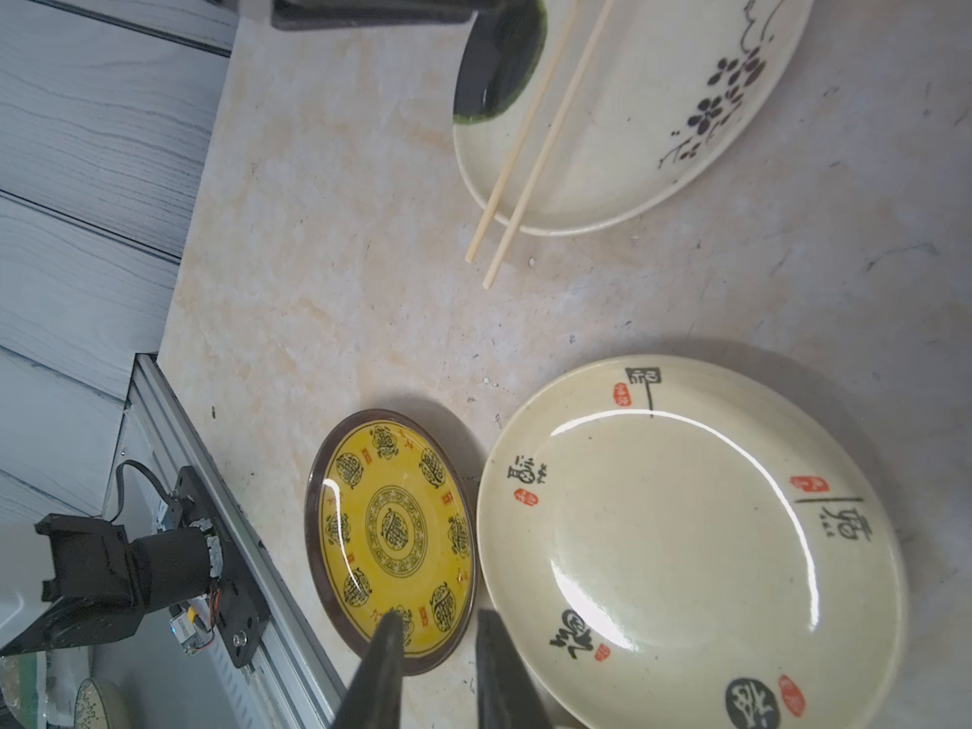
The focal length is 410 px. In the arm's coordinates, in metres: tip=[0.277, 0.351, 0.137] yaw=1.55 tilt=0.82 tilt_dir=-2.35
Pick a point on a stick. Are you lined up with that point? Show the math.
Stick: pixel (601, 23)
Where the gripper would land if lowered vertically: (602, 519)
Gap right in the picture ≈ 0.006 m
Gap up in the picture ≈ 0.216 m
Picture right, in the arm's axes = (cos(yaw), sin(yaw)) = (cos(1.55), sin(1.55)) = (0.021, 1.000)
Picture up, in the arm's axes = (-sin(yaw), cos(yaw)) = (-1.000, 0.021)
Move = gap right × picture right + gap up × picture up = 0.006 × (0.021, 1.000) + 0.216 × (-1.000, 0.021) = (-0.216, 0.011) m
New position = tip + move = (0.277, 0.351) + (-0.216, 0.011) = (0.061, 0.362) m
Distance to move = √((-0.216)² + 0.011²) = 0.216 m
Lined up (within 0.02 m)? 0.216 ≥ 0.02, so no
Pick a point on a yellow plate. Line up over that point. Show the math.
Yellow plate: pixel (390, 509)
Where the gripper would land if lowered vertically: (602, 519)
Gap right in the picture ≈ -0.135 m
Gap up in the picture ≈ -0.015 m, after correcting for the viewing angle (in raw pixels, the point is above the landing spot)
Picture right, in the arm's axes = (cos(yaw), sin(yaw)) = (cos(1.55), sin(1.55)) = (0.021, 1.000)
Picture up, in the arm's axes = (-sin(yaw), cos(yaw)) = (-1.000, 0.021)
Move = gap right × picture right + gap up × picture up = -0.135 × (0.021, 1.000) + (-0.015) × (-1.000, 0.021) = (0.012, -0.135) m
New position = tip + move = (0.277, 0.351) + (0.012, -0.135) = (0.289, 0.216) m
Distance to move = √(0.012² + (-0.135)²) = 0.136 m
Lined up to begin with (within 0.02 m)? 0.136 ≥ 0.02, so no
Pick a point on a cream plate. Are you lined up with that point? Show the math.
Cream plate: pixel (689, 548)
Where the gripper would land if lowered vertically: (602, 519)
Gap right in the picture ≈ 0.035 m
Gap up in the picture ≈ -0.005 m
Picture right, in the arm's axes = (cos(yaw), sin(yaw)) = (cos(1.55), sin(1.55)) = (0.021, 1.000)
Picture up, in the arm's axes = (-sin(yaw), cos(yaw)) = (-1.000, 0.021)
Move = gap right × picture right + gap up × picture up = 0.035 × (0.021, 1.000) + (-0.005) × (-1.000, 0.021) = (0.006, 0.035) m
New position = tip + move = (0.277, 0.351) + (0.006, 0.035) = (0.283, 0.386) m
Distance to move = √(0.006² + 0.035²) = 0.036 m
Lined up (within 0.02 m)? 0.036 ≥ 0.02, so no
